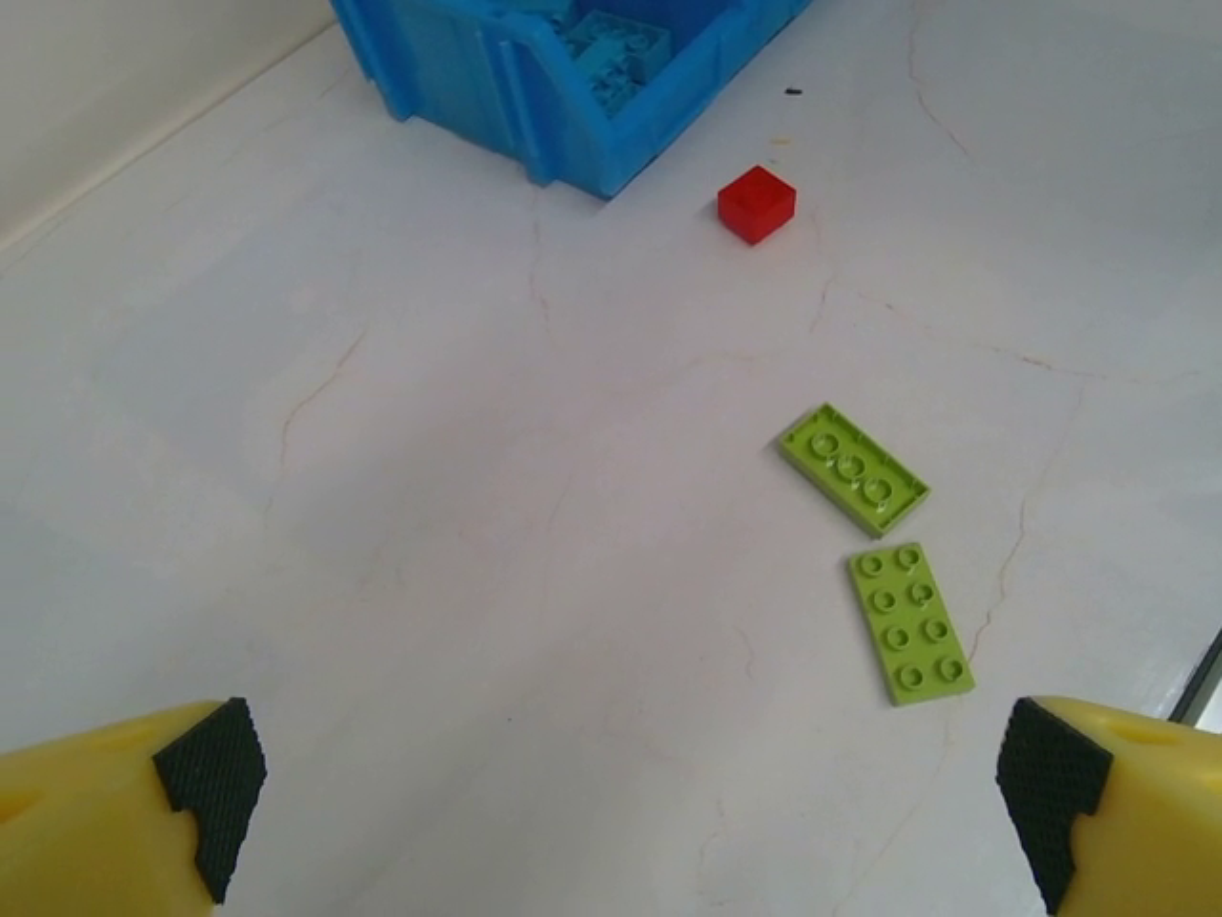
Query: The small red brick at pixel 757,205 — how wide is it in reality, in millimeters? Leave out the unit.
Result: 40
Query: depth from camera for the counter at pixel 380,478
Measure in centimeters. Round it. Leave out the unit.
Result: 39
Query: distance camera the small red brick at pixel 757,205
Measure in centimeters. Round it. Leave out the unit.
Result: 41
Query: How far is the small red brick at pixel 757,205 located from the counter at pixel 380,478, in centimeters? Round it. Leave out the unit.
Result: 25
